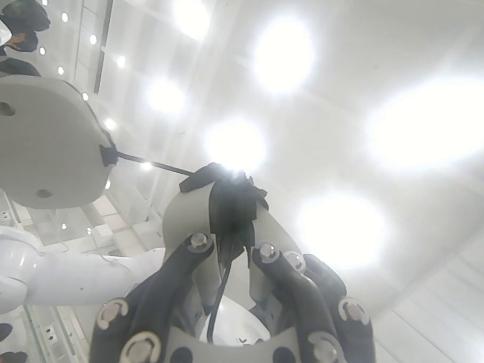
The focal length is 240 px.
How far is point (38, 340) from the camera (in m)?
5.42
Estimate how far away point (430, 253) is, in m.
3.95
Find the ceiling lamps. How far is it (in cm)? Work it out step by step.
Location: (283, 53)
Opposite edges: (262, 34), (304, 80)
Apparent size = √((304 − 262)² + (80 − 34)²) = 62 px
Actual size ≈ 105.1 cm
Distance from the camera = focal length × actual size ÷ apparent size = 240 × 105.1 ÷ 62 = 406.8 cm
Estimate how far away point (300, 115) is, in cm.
403.7
